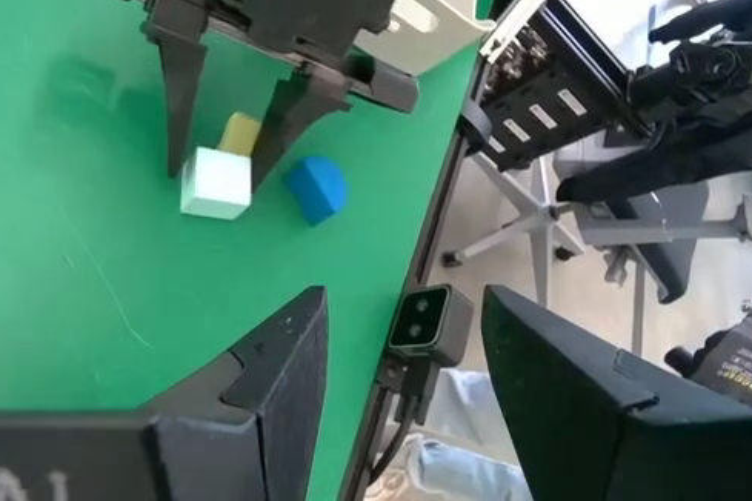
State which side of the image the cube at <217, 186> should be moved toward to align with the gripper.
Right

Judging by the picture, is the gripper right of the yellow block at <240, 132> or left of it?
Right

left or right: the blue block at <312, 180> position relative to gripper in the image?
Left

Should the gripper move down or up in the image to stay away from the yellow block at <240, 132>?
Down

